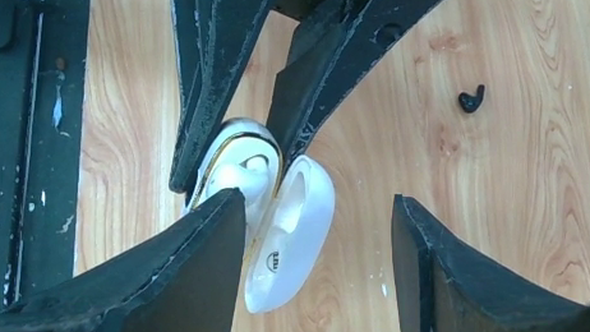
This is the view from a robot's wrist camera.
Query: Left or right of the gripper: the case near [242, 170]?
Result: Hmm, left.
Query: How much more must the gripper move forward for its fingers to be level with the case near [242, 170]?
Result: Close to 0.015 meters.
